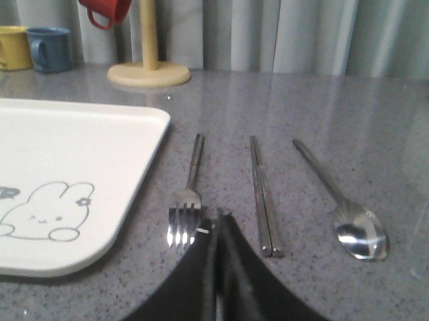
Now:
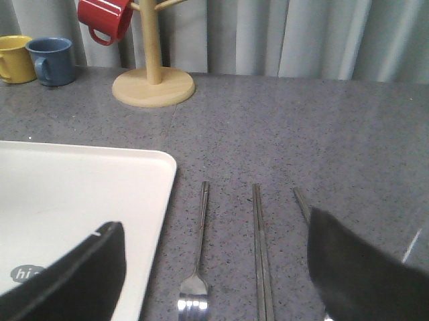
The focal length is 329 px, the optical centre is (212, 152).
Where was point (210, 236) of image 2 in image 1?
[204, 171]
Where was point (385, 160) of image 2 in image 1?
[386, 124]
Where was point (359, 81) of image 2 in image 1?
[353, 76]
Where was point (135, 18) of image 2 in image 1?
[134, 8]
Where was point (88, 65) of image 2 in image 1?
[85, 61]
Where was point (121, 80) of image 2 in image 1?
[117, 67]
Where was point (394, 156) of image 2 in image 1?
[394, 121]
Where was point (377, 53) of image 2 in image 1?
[367, 49]
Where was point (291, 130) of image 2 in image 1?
[288, 104]
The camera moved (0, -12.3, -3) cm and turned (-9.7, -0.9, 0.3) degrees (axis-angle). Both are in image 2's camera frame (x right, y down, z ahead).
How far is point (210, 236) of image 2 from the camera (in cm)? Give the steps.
Same point in image 1: (204, 171)
Lens distortion: small
With the camera's turn undone = (204, 171) rotated by (9.7, 0.9, -0.3) degrees = (209, 115)
Parallax in y = 115 - 236 = -121 px
Pixels from centre = 115 - 152 = -37 px
Depth = (focal length · move down - pixels from centre · move ahead) / parallax = (329 · (-12.3) - (-37) · (-3)) / (-121) = (-4046.7 - 111) / (-121) = -4157.7 / (-121) = 34.4 cm
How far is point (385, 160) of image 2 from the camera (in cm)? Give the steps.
Same point in image 1: (386, 124)
Lens distortion: small
With the camera's turn undone = (386, 124) rotated by (9.7, 0.9, -0.3) degrees = (398, 65)
Parallax in y = 65 - 160 = -95 px
Pixels from centre = 65 - 152 = -87 px
Depth = (focal length · move down - pixels from centre · move ahead) / parallax = (329 · (-12.3) - (-87) · (-3)) / (-95) = (-4046.7 - 261) / (-95) = -4307.7 / (-95) = 45.3 cm
